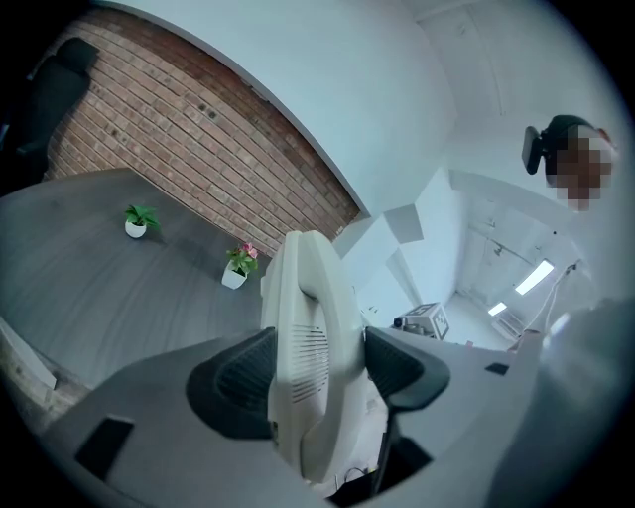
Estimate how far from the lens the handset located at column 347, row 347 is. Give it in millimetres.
76 millimetres.

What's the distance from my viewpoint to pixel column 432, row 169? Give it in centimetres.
79.1 centimetres.

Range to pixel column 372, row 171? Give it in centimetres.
81.1 centimetres.

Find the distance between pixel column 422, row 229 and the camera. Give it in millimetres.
943 millimetres.

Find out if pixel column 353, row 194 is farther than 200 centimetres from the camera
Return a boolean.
False

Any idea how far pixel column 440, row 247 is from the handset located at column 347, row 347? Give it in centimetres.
235.2 centimetres.

